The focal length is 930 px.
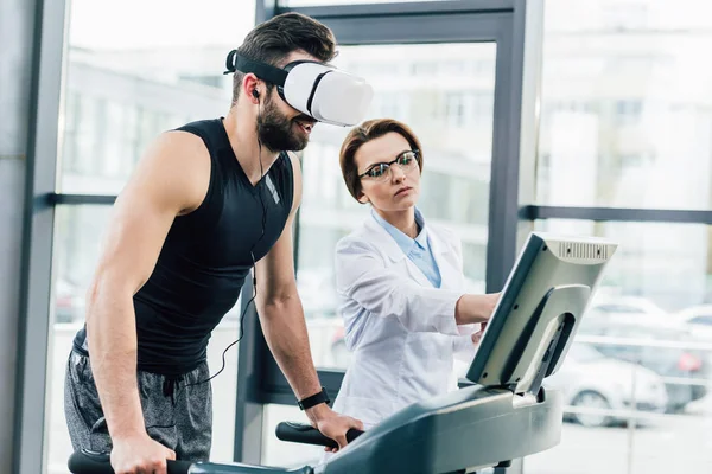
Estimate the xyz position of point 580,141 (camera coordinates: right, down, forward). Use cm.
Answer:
(74, -31, 304)

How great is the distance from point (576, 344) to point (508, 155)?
65cm

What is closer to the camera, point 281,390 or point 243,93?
point 243,93

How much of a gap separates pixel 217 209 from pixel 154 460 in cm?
55

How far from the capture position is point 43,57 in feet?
11.8

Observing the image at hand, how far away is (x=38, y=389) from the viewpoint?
361cm

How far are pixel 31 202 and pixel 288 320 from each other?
1.83m

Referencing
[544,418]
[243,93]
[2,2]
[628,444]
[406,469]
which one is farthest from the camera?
[2,2]

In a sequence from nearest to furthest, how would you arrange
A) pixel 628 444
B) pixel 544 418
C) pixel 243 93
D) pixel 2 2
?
pixel 544 418
pixel 243 93
pixel 628 444
pixel 2 2

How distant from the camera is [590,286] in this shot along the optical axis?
1.43 metres

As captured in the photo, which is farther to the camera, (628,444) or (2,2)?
(2,2)

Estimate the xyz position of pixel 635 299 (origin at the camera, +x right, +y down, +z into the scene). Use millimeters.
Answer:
(888, 198, 2951)

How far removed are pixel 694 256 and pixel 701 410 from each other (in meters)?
0.48

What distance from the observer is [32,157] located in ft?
11.7

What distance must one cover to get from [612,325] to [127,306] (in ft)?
6.00

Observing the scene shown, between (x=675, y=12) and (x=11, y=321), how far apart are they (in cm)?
262

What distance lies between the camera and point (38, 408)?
142 inches

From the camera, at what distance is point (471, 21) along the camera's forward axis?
3143 millimetres

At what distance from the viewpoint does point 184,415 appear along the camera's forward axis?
2.02 m

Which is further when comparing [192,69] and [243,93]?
[192,69]

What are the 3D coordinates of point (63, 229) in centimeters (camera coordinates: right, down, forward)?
(-115, -3, 365)

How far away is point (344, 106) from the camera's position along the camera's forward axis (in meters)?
1.75

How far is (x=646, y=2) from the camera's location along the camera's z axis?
2.98 metres
